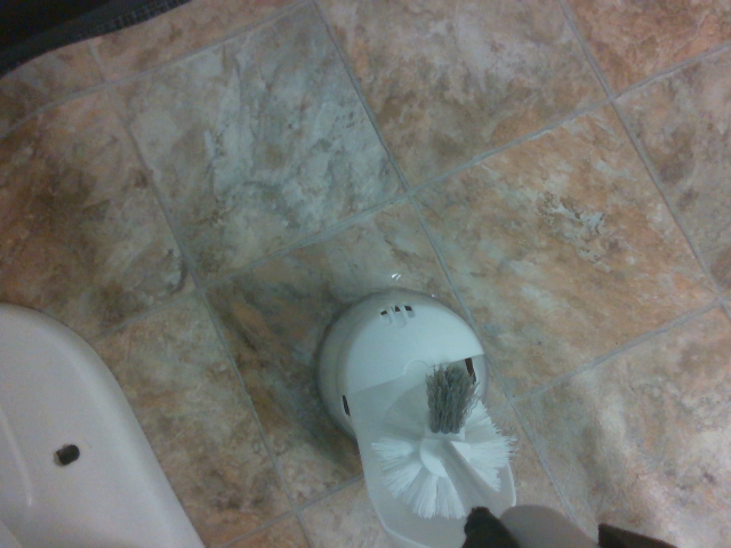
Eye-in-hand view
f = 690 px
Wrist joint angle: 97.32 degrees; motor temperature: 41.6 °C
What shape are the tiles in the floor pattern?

The floor tiles are square.

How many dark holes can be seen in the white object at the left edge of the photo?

One hole

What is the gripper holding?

The gripper is holding a white toilet brush.

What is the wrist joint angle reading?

The wrist joint angle is 97.32 degrees.

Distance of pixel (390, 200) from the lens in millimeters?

608

